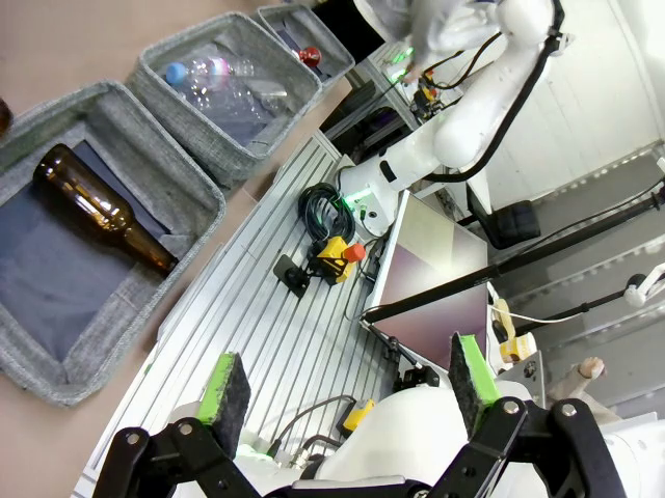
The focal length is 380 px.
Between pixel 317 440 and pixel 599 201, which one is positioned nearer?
pixel 317 440

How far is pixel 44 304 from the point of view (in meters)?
0.280

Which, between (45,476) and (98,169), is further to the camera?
(98,169)

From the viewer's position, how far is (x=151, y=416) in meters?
0.434

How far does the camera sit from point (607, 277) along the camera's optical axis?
223.5 cm

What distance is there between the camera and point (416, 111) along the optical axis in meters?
1.777

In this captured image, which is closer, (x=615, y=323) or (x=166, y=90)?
(x=166, y=90)

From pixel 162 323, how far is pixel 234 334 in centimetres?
25.3

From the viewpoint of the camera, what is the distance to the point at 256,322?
0.645 meters

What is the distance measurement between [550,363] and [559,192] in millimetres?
1777

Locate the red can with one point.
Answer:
[309, 54]

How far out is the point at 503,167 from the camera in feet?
10.358

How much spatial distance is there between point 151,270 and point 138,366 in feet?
0.348

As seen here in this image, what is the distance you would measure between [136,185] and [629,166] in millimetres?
3728

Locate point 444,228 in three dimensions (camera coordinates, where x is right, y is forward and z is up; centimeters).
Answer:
(36.0, 117.9, 8.5)

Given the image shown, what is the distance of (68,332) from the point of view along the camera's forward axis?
0.292m

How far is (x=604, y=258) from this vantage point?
231.7cm

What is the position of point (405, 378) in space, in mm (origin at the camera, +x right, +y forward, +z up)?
(174, 853, -294)
